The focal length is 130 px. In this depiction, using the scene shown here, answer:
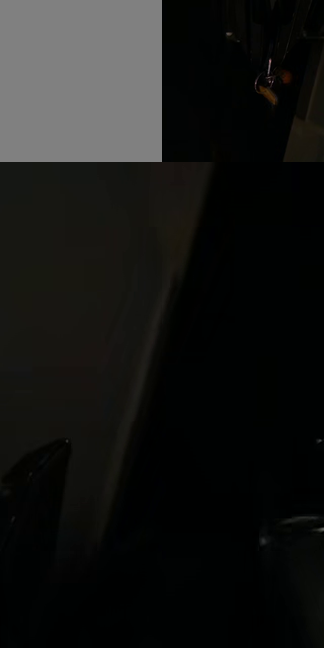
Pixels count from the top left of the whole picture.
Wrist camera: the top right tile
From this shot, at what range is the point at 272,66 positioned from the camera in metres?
0.09

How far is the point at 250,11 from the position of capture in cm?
7.4

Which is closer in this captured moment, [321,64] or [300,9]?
[300,9]

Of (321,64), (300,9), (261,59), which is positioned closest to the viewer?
(300,9)

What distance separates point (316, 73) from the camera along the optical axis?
718 millimetres

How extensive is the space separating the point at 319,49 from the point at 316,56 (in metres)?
0.04

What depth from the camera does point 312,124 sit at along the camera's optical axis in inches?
26.87

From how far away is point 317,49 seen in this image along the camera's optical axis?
0.74m

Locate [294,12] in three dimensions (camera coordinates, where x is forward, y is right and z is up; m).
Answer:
(0.066, 0.026, 0.034)

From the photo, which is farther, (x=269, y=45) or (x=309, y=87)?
(x=309, y=87)

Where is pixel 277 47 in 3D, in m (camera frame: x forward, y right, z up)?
(0.080, 0.021, 0.020)

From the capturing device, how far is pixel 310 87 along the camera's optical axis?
73.1 centimetres

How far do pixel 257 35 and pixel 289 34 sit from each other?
20mm

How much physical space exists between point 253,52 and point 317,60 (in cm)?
76.2

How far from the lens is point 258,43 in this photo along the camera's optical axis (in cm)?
8.6

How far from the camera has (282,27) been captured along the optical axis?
2.79 inches

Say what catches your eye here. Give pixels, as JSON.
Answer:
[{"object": "key ring", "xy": [263, 82]}]
